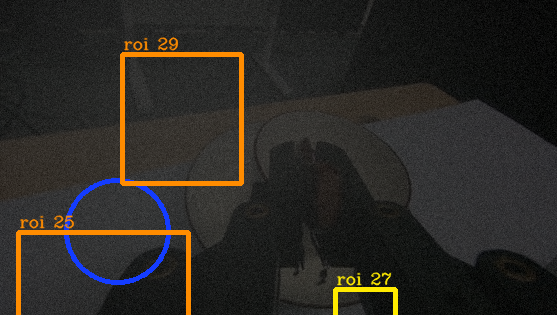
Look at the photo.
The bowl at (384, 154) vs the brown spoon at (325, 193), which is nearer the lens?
the brown spoon

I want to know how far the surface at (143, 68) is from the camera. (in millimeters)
about 1534 millimetres

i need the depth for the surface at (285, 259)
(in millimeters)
about 84 millimetres

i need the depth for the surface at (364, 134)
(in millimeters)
about 234 millimetres

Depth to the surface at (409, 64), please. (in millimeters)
about 1270 millimetres

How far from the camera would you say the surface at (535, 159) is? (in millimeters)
about 403 millimetres

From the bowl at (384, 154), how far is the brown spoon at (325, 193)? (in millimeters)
about 161 millimetres

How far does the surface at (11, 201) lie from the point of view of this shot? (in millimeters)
about 207 millimetres

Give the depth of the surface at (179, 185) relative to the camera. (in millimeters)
about 247 millimetres

